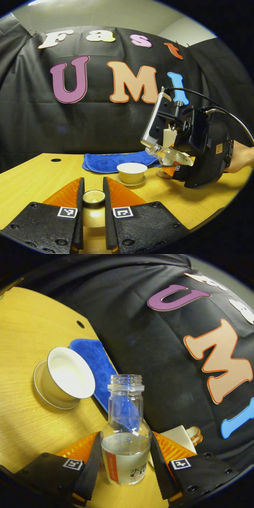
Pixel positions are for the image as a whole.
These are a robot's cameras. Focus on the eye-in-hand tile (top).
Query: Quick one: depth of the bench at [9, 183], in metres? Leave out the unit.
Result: 0.134
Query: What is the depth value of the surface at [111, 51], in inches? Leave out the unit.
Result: 24.9
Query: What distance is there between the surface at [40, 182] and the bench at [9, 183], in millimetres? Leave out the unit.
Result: 97
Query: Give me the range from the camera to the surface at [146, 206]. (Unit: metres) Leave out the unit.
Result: 0.069
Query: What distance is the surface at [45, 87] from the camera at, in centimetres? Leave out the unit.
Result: 51.5
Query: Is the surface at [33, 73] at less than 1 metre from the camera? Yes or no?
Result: Yes
